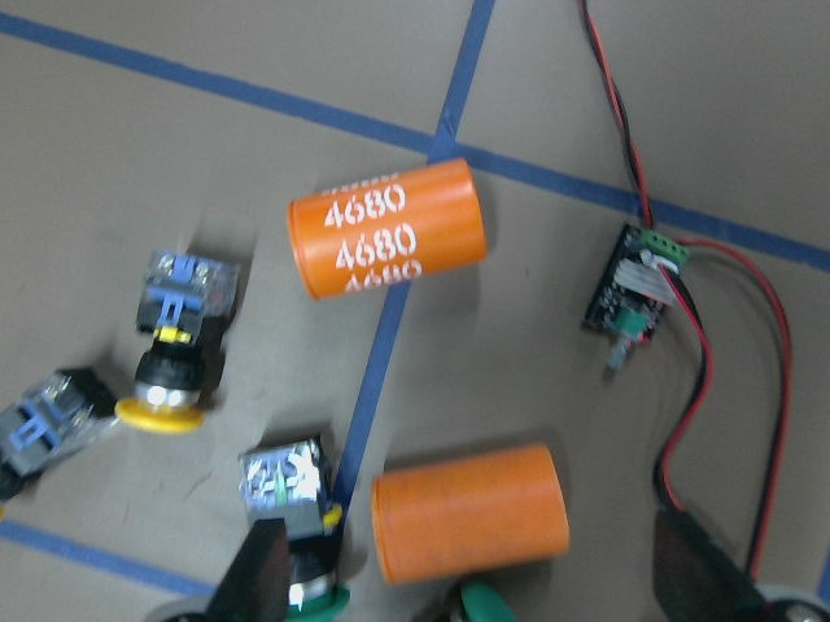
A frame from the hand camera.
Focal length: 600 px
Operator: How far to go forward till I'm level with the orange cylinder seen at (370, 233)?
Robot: Roughly 9.8 centimetres ahead of the tips.
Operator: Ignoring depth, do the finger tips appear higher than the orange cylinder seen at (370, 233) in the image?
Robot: No.
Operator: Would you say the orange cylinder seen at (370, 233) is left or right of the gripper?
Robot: I'm going with left.
